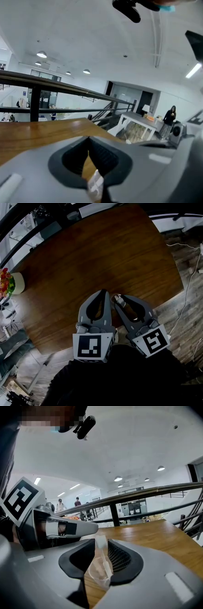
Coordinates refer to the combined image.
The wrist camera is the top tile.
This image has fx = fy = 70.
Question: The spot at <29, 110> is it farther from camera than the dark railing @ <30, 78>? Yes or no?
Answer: Yes.

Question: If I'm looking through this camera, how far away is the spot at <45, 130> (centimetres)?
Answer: I'd estimate 29.0 cm.

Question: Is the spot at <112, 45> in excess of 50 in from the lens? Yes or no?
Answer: Yes.

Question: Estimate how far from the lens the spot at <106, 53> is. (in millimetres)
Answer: That's 3577 mm.

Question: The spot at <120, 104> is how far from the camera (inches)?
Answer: I'd estimate 204.4 in.

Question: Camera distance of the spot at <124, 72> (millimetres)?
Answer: 4285 mm, roughly.

